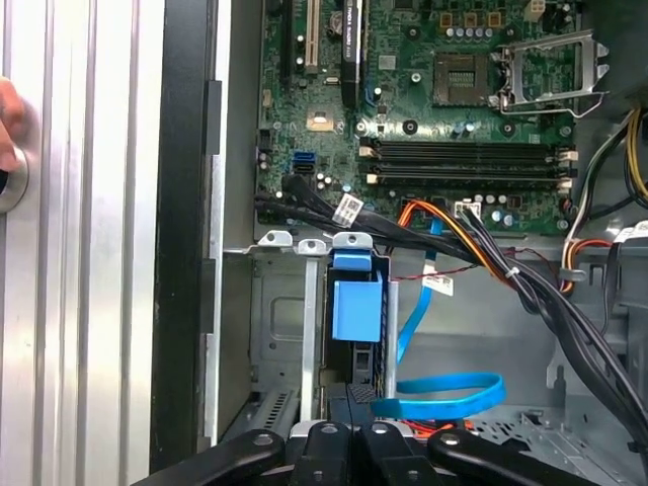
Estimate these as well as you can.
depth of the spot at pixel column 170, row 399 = 17 centimetres.
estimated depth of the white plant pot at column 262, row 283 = White plant pot not visible.
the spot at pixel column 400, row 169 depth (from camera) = 31 centimetres.
